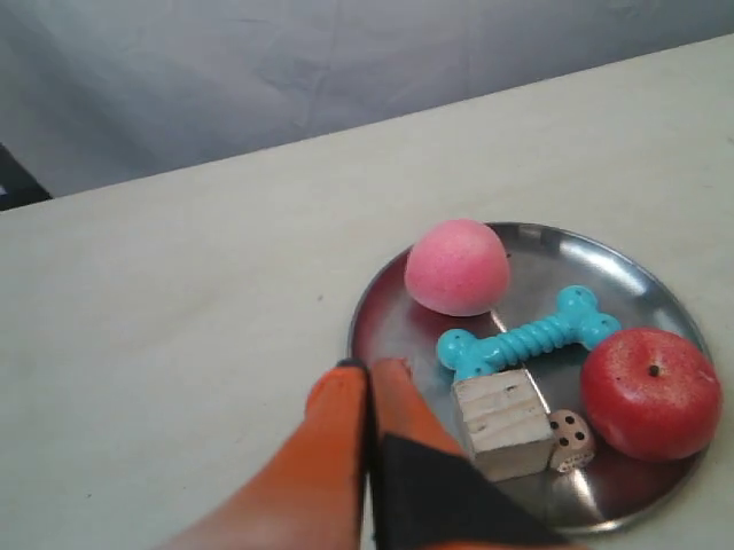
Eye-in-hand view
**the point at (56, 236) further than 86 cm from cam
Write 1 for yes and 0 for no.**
0

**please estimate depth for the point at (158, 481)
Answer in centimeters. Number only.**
39.1

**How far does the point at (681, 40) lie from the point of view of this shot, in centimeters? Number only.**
88.0

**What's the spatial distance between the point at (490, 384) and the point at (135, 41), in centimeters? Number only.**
58.2

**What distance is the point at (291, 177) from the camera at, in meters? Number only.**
0.623

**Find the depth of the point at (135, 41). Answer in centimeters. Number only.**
68.3

